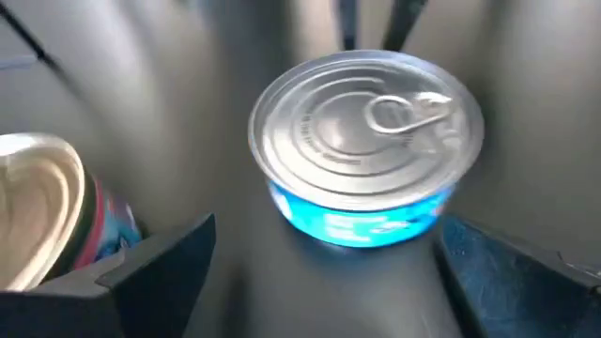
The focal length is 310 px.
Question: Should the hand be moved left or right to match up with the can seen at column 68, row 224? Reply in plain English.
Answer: Should be left.

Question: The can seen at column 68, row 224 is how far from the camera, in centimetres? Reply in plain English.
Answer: 8.7 centimeters, roughly.

